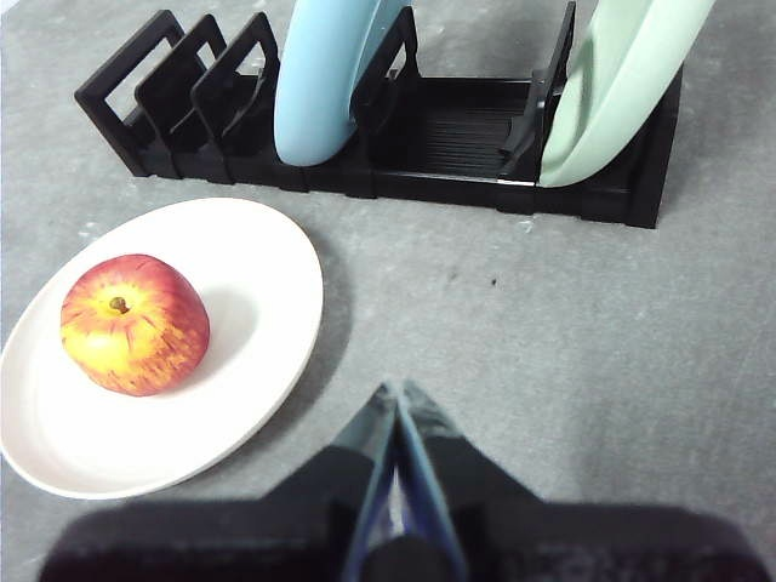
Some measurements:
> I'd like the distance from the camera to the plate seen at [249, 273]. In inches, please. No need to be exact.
14 inches
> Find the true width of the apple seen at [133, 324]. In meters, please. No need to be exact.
0.08 meters
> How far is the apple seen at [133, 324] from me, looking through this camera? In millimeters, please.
269 millimeters
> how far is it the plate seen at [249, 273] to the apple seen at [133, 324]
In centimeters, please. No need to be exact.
10 centimeters
